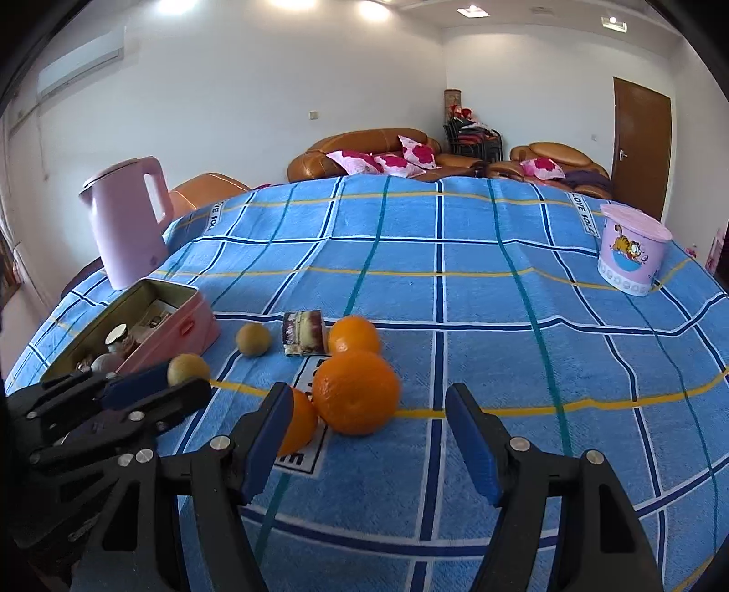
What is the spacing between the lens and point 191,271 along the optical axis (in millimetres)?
350

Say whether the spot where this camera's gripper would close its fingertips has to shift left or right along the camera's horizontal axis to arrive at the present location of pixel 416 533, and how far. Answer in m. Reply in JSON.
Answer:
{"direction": "right", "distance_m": 0.022}

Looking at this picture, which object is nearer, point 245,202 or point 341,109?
point 245,202

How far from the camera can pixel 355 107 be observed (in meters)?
2.459

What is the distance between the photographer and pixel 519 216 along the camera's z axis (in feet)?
1.079

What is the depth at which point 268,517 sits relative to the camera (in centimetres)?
11.1

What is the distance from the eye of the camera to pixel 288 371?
0.193 meters

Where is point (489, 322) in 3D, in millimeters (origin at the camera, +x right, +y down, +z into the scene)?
(97, 7, 209)

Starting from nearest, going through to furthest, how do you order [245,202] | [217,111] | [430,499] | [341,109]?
[430,499]
[245,202]
[217,111]
[341,109]

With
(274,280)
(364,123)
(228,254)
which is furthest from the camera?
(364,123)

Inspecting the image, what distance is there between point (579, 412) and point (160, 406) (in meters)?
0.232

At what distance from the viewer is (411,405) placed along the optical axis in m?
0.162

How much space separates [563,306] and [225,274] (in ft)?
1.262

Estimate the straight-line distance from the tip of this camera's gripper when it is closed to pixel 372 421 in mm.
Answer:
19

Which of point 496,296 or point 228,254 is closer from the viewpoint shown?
point 496,296

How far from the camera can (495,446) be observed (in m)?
0.071

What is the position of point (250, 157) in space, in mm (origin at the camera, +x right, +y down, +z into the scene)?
(-1025, -1364, 2018)

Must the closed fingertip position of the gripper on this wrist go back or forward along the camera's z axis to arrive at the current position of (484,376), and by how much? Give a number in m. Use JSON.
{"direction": "forward", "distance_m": 0.040}

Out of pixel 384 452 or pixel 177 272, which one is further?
pixel 177 272

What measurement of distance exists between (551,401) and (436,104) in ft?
14.730

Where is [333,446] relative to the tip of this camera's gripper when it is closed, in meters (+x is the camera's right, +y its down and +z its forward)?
(-0.020, 0.038, 0.016)

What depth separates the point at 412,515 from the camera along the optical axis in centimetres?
11.0

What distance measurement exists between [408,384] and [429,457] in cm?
5.2

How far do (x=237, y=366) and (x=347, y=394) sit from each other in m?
0.112

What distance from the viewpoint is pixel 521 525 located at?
4.1 cm

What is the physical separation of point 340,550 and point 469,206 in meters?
0.389

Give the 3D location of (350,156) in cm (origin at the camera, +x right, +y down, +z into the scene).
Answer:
(-14.8, -133.5, 210.7)
